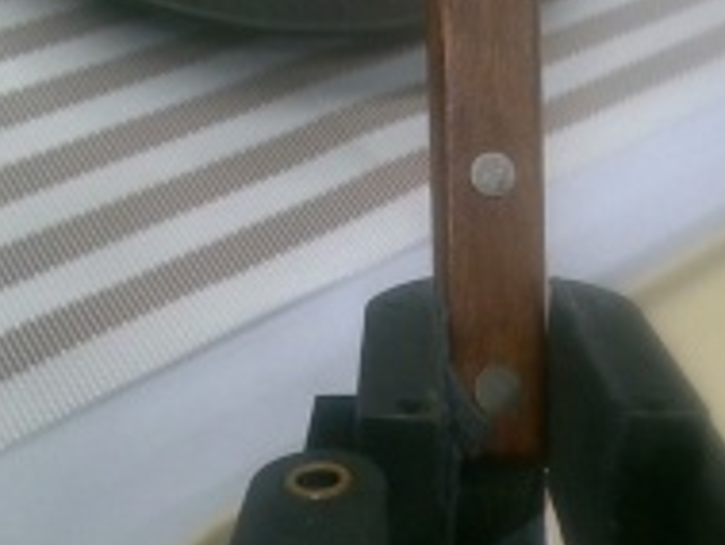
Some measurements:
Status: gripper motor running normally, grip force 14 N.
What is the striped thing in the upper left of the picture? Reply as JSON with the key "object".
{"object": "woven placemat"}
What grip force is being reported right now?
The reported grip force is 14 N.
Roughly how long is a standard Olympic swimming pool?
About 50 metres.
Determine whether the surface at (x=209, y=5) is positioned farther from the camera than the surface at (x=155, y=493). Write 1 for yes and 0 for no.
1
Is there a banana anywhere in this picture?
No, there isn't one.
The surface at (x=193, y=59): how much farther than the surface at (x=481, y=466) (mm)? No need to be exact. Reply in plain English.
That's about 155 mm.
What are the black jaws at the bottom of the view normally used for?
They are used for gripping and holding objects.
